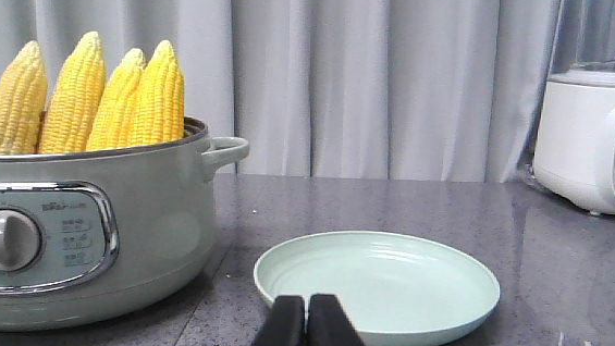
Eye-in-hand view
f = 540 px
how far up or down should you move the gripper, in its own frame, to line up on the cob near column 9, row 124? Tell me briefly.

You'd move 38 millimeters down.

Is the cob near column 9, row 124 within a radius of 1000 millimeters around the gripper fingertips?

yes

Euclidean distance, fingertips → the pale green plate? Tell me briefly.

That's about 345 millimeters.

